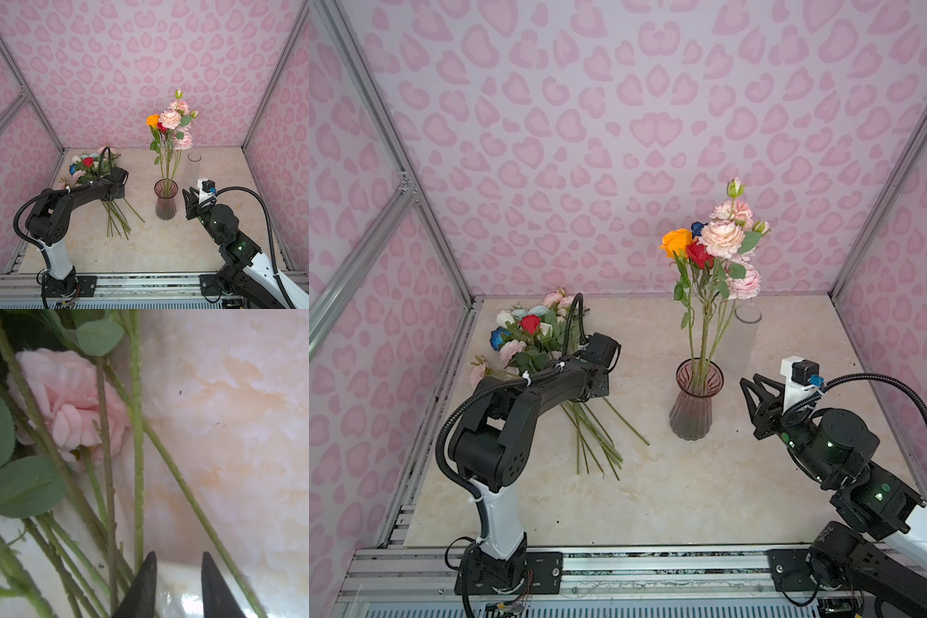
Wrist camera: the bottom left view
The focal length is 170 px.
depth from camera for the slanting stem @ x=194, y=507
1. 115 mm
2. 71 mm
1
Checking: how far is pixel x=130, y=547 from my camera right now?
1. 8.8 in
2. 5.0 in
2
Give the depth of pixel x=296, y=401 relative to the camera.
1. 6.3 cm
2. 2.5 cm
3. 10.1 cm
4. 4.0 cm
3
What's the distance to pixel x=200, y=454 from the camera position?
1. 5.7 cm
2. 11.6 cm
2
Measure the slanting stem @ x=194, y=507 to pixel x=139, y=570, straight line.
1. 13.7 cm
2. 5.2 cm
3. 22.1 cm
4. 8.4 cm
2
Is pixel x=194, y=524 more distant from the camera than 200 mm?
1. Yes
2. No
2
